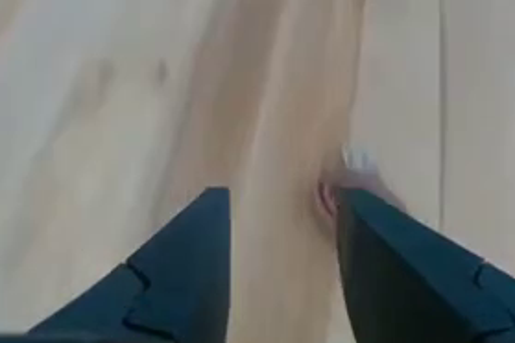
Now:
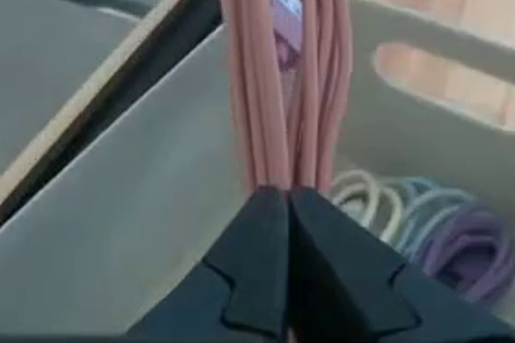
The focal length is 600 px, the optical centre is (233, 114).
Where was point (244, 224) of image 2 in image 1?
on the gripper
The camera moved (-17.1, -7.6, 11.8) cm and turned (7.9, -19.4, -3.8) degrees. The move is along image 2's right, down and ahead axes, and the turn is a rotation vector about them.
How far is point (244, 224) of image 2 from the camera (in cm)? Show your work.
Same point in image 1: it moves with the camera, so can't triangulate
Estimated depth: about 8.9 cm
